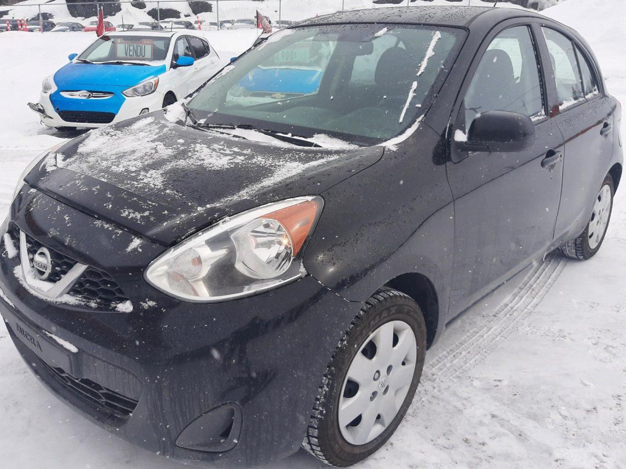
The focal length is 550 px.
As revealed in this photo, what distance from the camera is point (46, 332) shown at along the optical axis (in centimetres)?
186

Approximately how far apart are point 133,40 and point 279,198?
27.3 feet

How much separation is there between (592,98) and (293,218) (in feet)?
9.16

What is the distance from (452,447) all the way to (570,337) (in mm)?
1259

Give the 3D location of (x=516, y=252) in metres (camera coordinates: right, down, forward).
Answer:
(1.06, 0.09, 2.85)

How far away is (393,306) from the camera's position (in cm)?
202

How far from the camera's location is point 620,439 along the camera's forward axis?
232 cm

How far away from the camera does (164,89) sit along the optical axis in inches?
317

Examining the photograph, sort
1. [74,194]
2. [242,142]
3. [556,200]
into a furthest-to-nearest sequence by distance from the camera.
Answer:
[556,200] → [242,142] → [74,194]

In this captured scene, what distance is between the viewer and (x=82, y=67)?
816 centimetres

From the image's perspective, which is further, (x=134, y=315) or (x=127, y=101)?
(x=127, y=101)

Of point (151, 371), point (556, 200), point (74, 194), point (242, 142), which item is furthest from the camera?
point (556, 200)

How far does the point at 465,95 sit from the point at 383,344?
118cm

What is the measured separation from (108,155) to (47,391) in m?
1.06

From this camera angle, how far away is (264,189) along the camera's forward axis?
1909 millimetres

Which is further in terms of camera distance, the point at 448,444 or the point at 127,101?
the point at 127,101

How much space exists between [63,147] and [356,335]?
1.73 metres

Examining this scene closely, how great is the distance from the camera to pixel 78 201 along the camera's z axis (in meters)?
1.99

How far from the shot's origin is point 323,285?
1765 millimetres

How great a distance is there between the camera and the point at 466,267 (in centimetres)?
245

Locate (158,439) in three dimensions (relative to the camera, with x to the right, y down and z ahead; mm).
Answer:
(-490, 649, 1741)

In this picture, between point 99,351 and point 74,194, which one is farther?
point 74,194

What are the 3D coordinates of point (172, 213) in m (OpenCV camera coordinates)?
(-0.47, -0.07, 1.83)
